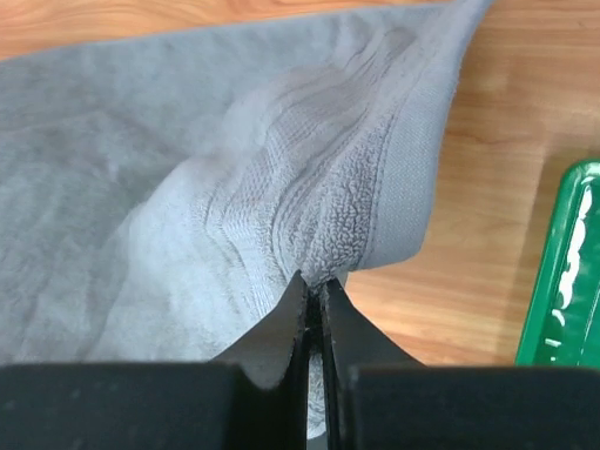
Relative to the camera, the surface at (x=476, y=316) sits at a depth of 38 centimeters.
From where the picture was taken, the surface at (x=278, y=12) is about 40 centimeters away.
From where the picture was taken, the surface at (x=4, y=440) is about 3 centimeters away.
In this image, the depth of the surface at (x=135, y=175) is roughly 42 centimeters.
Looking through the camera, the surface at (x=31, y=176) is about 43 centimeters away.
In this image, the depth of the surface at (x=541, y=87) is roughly 32 centimeters.
